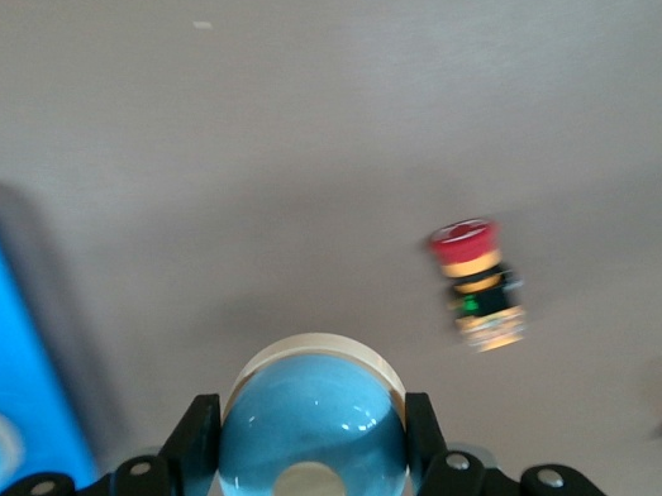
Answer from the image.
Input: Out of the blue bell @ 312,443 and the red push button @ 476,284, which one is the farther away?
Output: red push button
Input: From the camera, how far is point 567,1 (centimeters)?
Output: 27.5
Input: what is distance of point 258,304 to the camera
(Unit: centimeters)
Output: 34.0
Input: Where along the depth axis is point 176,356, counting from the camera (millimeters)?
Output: 356
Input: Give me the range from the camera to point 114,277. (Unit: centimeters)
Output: 34.5
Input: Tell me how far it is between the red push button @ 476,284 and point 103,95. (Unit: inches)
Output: 10.4
